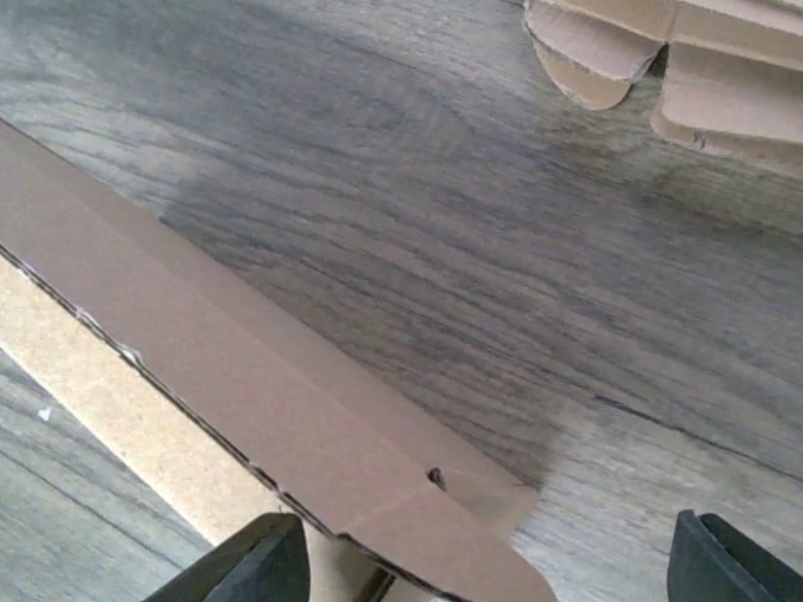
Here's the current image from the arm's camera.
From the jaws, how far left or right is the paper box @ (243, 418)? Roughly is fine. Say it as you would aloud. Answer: left by thirty-four millimetres
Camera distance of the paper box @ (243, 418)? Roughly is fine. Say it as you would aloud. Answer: eighty-nine millimetres
